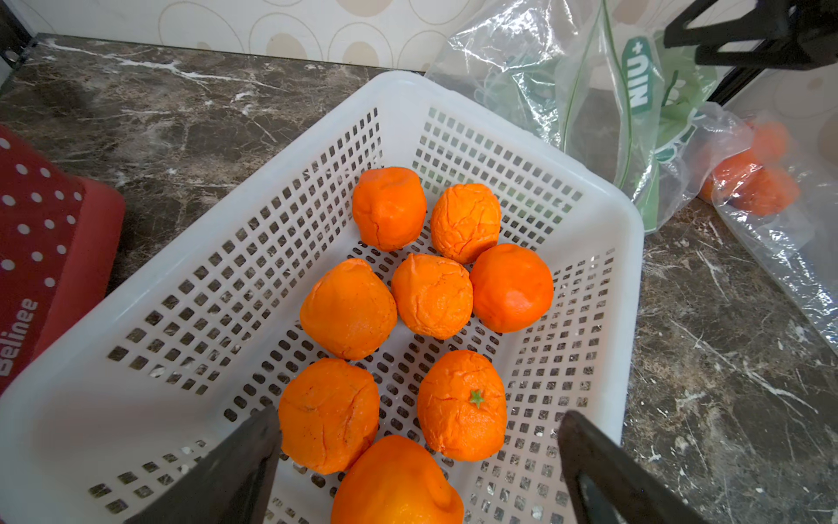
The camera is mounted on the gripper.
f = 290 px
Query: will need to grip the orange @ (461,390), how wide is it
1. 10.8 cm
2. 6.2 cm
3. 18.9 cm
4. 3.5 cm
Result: 2.
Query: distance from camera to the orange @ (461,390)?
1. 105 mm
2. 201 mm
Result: 2.
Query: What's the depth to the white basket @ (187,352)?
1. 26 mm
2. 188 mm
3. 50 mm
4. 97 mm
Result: 2.
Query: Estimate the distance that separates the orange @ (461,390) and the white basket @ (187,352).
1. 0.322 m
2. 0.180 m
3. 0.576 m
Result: 2.
